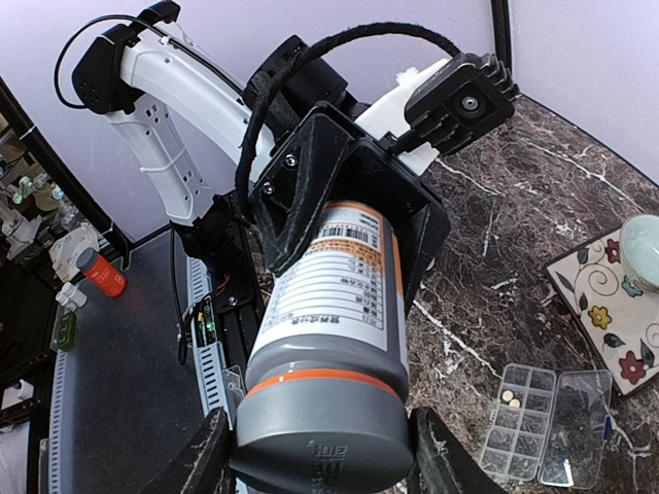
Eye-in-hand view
Input: Moving the flowered tile at pixel column 616, row 314 and the grey cap at pixel column 310, row 434 only sideways so that one eclipses the other as seen from the camera, which does the eclipsing, the flowered tile at pixel column 616, row 314 or the grey cap at pixel column 310, row 434?
Output: The grey cap.
Input: If your gaze crosses the photo side to side and lands on the flowered tile at pixel column 616, row 314 earlier than the grey cap at pixel column 310, row 434, which edge is it heading toward, left or right?
Output: Left.
Input: Trimming a strip off just one side edge, which side, left or right, would you crop to cut out the grey cap at pixel column 310, row 434 but keep the flowered tile at pixel column 616, row 314?
Output: Left.
Input: With fake shallow focus locked on the nearest part of the scene, which of the flowered tile at pixel column 616, row 314 or the grey cap at pixel column 310, row 434 would look softer?
Output: The flowered tile.
